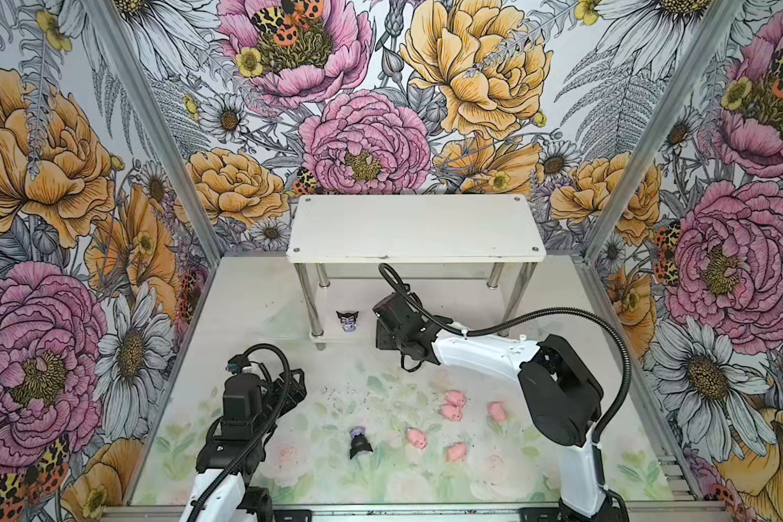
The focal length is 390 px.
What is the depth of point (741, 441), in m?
0.757
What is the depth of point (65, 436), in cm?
67.8
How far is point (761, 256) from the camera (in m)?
0.714
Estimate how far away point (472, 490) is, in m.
0.802
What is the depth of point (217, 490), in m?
0.537
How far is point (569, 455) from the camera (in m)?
0.583
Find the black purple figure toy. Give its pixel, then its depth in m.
(359, 443), 0.838 m
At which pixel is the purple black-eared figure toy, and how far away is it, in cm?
(348, 322), 93.0 cm
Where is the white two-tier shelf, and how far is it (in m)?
(323, 231), 0.796 m
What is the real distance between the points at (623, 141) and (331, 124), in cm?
73.5
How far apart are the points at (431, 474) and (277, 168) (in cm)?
83.5
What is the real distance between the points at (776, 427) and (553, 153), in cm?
72.6
